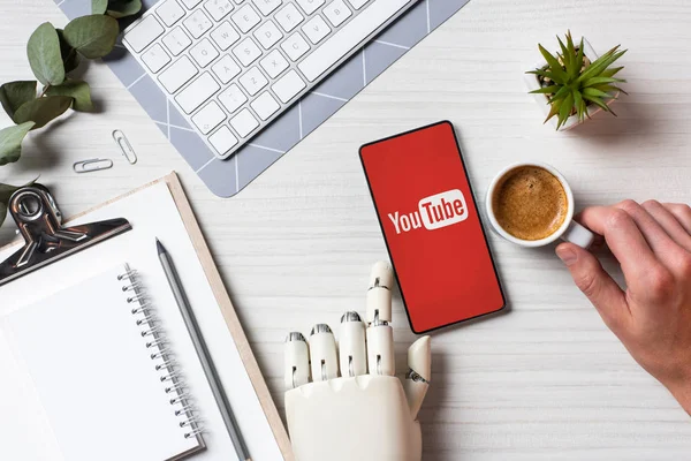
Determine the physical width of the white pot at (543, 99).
6.3 centimeters
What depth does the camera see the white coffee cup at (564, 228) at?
71.7 centimeters
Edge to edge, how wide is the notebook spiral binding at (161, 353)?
1.4 centimeters
